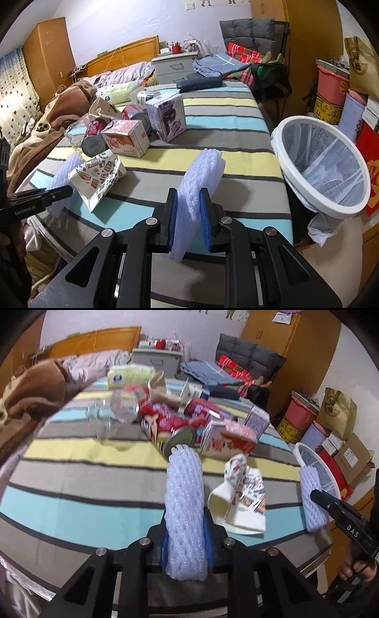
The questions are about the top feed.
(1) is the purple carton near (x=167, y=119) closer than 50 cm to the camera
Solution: Yes
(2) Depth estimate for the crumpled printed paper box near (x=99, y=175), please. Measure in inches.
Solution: 7.2 in
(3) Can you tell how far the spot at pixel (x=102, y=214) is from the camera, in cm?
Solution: 15.9 cm
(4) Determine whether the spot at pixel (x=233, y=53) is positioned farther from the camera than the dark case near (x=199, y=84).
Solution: Yes
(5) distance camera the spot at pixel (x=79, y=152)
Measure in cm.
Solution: 27.7 cm
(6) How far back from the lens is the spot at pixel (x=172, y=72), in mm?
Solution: 1095 mm
